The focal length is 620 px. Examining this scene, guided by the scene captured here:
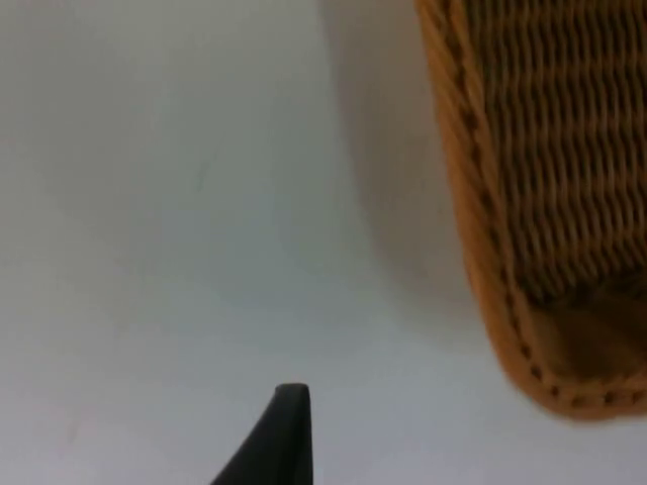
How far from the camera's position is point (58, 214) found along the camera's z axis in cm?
24.3

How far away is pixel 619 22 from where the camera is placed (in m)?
0.262

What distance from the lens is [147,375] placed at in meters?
0.245

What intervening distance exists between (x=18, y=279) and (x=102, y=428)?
2.60 inches

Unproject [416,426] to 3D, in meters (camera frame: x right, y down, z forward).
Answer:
(0.037, 0.073, 0.261)

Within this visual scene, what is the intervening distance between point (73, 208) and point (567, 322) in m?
0.199

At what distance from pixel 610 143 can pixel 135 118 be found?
195mm

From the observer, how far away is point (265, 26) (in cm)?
25.9

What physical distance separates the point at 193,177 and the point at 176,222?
0.065 ft

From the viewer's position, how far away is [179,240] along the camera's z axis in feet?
0.819

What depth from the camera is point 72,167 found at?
9.63 inches

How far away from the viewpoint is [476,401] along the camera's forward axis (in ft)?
0.870

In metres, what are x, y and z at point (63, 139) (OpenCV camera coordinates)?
(-0.103, -0.045, 0.245)

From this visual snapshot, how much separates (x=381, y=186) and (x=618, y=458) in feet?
0.517

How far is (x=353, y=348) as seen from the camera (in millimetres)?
258

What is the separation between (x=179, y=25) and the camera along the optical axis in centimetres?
25.3

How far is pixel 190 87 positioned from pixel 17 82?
65mm

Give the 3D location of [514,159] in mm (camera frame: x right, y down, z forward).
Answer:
(76, -39, 255)
